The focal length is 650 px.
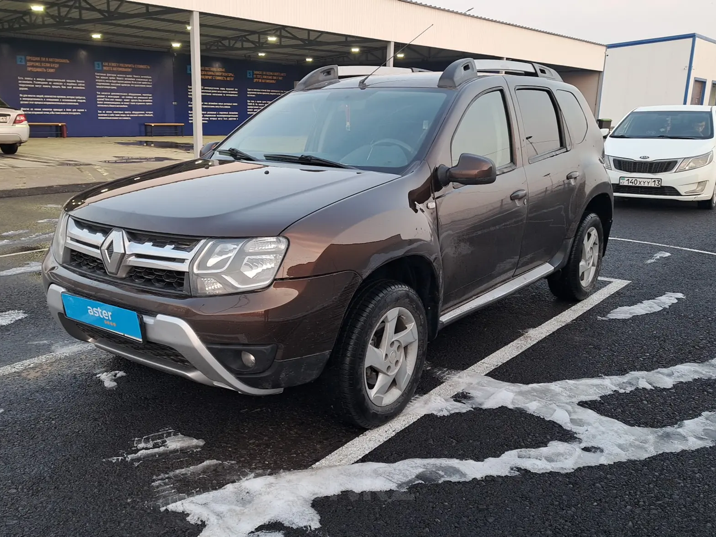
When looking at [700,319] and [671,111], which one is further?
[671,111]

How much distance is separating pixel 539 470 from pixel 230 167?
222cm

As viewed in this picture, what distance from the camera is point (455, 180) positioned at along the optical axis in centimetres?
334

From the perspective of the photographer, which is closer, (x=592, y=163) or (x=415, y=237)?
(x=415, y=237)

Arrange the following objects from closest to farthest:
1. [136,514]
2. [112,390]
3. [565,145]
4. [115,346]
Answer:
[136,514], [115,346], [112,390], [565,145]

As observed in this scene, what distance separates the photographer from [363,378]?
2.96 m

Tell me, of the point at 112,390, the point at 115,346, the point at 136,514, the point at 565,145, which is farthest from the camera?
the point at 565,145

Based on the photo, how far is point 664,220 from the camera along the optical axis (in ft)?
32.1

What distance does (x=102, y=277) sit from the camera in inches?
113

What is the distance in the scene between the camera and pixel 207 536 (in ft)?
7.50

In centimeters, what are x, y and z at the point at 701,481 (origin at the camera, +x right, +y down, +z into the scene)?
(143, 89, 279)

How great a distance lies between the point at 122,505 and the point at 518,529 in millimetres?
1502

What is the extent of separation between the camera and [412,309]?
3.19 m

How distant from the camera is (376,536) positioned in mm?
2336

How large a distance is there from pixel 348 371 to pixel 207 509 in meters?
0.83

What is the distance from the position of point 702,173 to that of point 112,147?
17868 millimetres

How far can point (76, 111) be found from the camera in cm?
2689

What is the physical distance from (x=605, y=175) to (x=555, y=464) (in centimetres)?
317

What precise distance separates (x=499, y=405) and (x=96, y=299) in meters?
2.09

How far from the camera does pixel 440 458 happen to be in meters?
2.89

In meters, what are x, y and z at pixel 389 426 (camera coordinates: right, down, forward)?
(0.15, 0.77, 3.18)

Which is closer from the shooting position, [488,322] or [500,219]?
[500,219]

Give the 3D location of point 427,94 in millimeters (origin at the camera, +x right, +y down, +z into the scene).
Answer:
(408, -1021, 3836)
